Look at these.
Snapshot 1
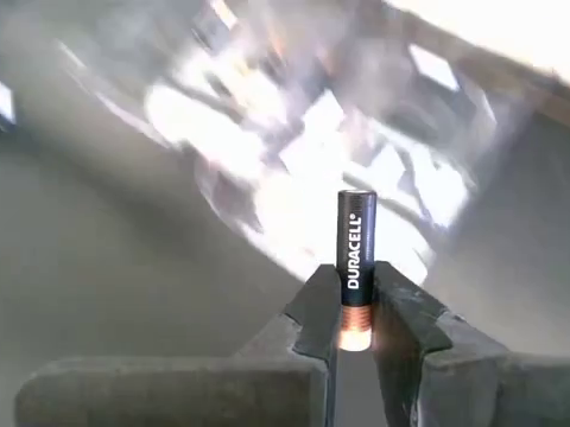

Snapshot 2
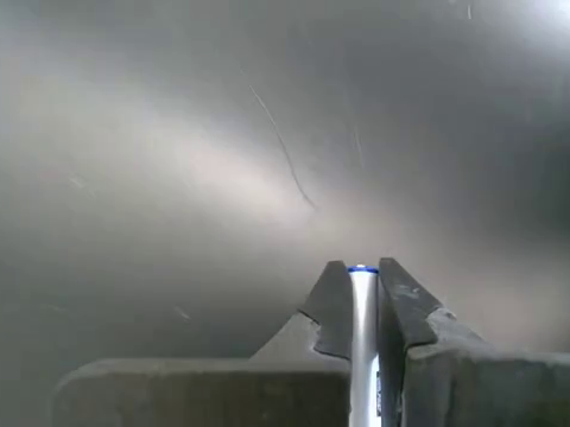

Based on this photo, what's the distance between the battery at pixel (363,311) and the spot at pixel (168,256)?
approx. 4.3 inches

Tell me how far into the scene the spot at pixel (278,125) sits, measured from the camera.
approx. 7.6 inches

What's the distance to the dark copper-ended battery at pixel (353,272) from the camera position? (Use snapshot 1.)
approx. 4.0 inches

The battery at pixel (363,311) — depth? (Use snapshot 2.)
approx. 3.3 inches

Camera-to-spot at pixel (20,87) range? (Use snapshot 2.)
approx. 7.2 inches

